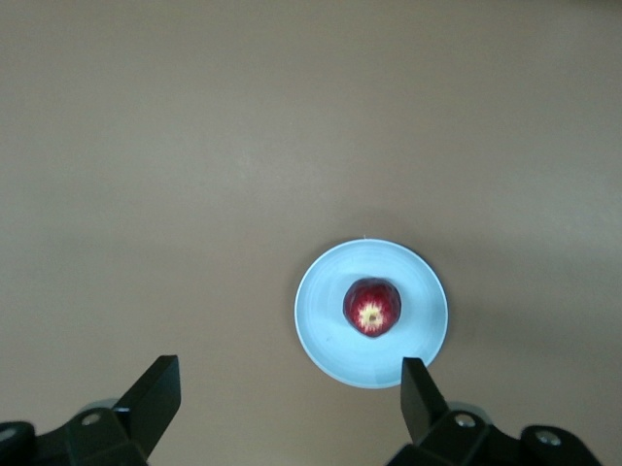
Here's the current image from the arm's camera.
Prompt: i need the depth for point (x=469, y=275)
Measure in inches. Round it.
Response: Somewhere near 20 inches.

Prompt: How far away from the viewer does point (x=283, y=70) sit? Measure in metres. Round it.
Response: 0.51 metres.

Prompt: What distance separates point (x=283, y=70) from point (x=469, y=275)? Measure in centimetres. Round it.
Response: Approximately 37 centimetres.

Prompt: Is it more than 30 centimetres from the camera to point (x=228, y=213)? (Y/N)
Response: Y

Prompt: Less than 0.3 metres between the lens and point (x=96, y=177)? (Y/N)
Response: N

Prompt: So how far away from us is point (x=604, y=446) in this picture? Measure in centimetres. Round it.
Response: Estimated at 49 centimetres.

